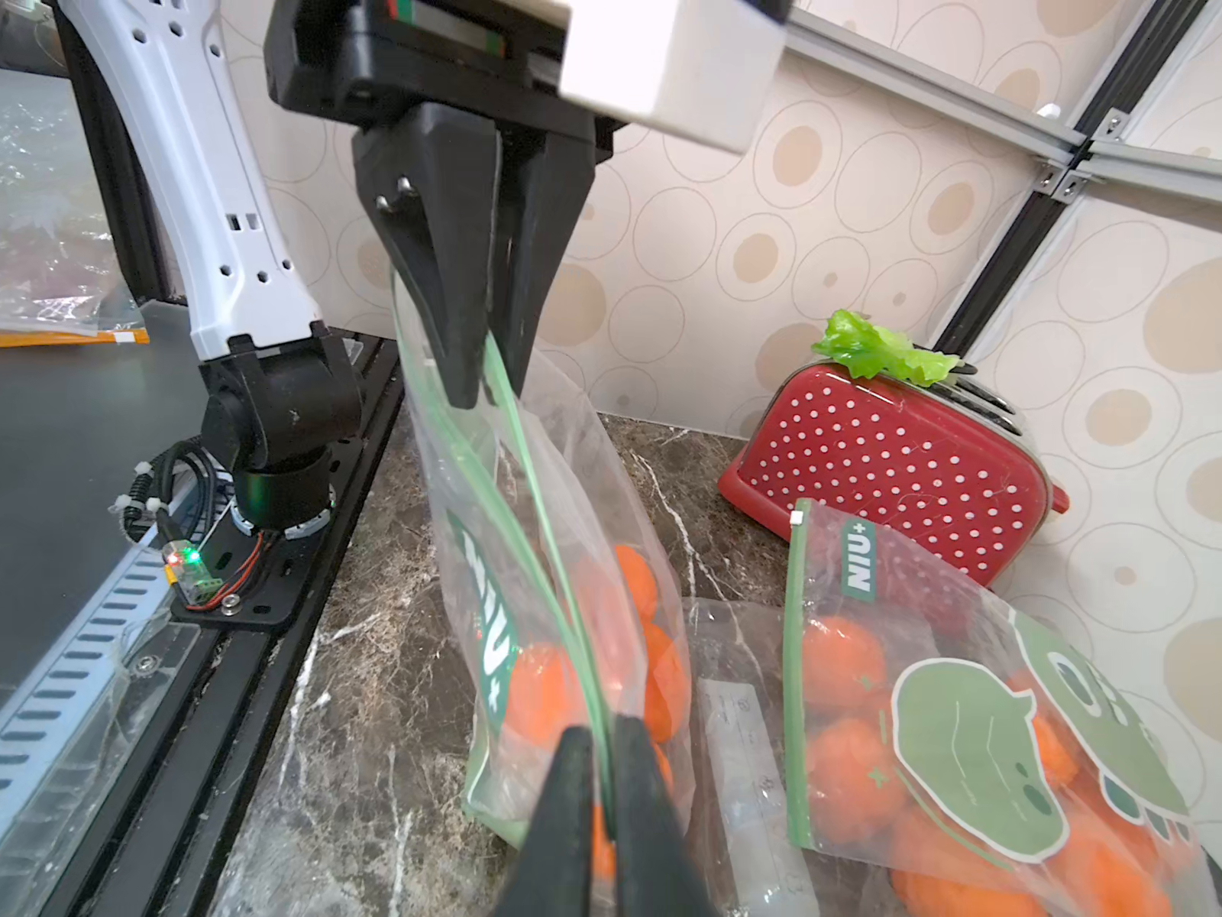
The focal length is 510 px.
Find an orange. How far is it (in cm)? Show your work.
Pixel: (841, 647)
Endpoints: (843, 618), (843, 710)
Apparent span = 710 − 618 = 92 px
Actual span ≈ 6.1 cm
Depth = focal length × actual span ÷ apparent span = 510 × 6.1 ÷ 92 = 33.8 cm
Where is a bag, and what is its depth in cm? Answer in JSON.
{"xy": [978, 772], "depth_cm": 30.7}
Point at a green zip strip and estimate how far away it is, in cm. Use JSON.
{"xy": [800, 829], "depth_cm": 28.2}
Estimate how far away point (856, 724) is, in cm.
32.4
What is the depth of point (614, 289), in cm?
65.9
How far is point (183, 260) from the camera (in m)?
0.306
